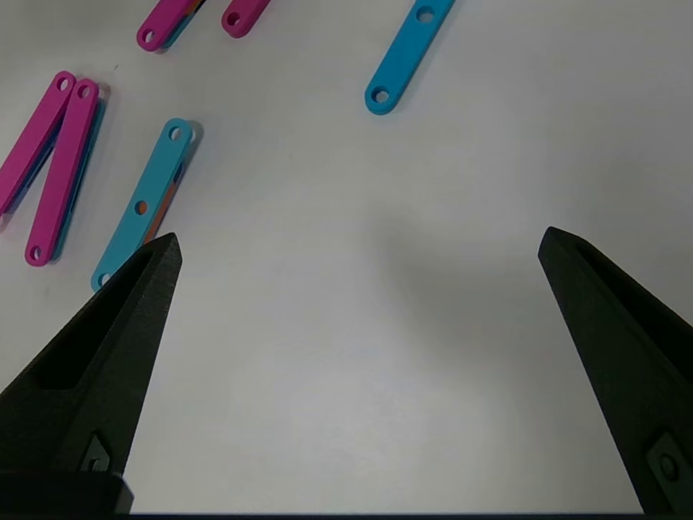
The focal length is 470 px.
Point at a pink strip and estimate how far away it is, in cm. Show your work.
Location: (81, 107)
Endpoints: (34, 266), (90, 80)
Size in the image = sqrt((90 - 34)**2 + (266 - 80)**2) = 194 px
Real size ~ 12.8 cm
Depth = focal length * real size / size in the image = 470 * 12.8 / 194 = 31.0 cm
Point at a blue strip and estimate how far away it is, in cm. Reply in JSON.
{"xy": [386, 98], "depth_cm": 26.2}
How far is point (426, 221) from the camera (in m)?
0.25
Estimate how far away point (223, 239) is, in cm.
28.2
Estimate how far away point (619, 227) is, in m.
0.22
